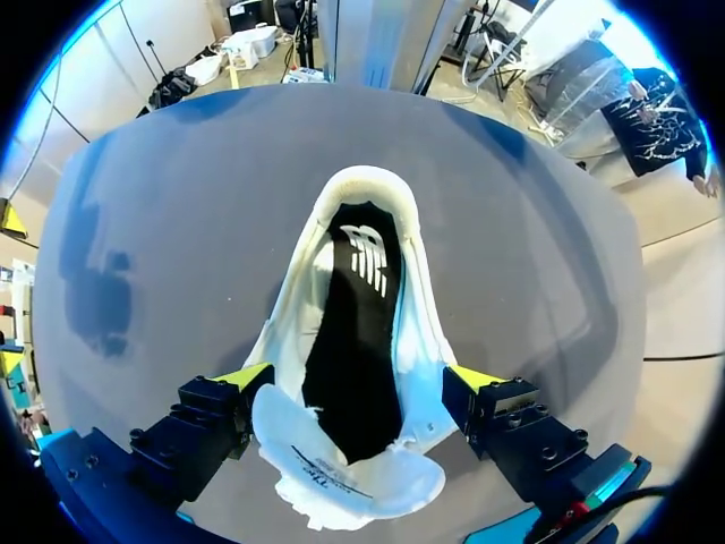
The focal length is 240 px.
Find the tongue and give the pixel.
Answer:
(341,482)

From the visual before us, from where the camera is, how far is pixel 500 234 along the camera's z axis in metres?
0.235

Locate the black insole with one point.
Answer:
(352, 341)

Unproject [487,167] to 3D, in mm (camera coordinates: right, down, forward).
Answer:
(162, -141, 251)

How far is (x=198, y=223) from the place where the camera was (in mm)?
207

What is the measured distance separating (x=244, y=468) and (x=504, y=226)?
1.295 feet

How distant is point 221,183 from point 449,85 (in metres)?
1.930

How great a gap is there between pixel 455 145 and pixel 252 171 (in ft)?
0.801

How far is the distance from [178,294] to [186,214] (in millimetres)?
87

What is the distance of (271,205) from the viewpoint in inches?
8.53

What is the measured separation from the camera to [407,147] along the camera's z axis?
9.54 inches

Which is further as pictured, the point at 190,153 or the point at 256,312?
the point at 190,153

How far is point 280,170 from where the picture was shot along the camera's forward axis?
224 mm

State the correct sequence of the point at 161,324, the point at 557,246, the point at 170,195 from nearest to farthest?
the point at 161,324, the point at 170,195, the point at 557,246

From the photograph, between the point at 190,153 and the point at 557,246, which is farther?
the point at 557,246

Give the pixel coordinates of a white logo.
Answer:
(365, 255)

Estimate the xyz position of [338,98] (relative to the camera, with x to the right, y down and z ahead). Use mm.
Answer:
(-29, -235, 249)

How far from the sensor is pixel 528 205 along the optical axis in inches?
9.79

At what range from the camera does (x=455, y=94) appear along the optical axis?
128.3cm

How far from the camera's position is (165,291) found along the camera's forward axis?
0.191m
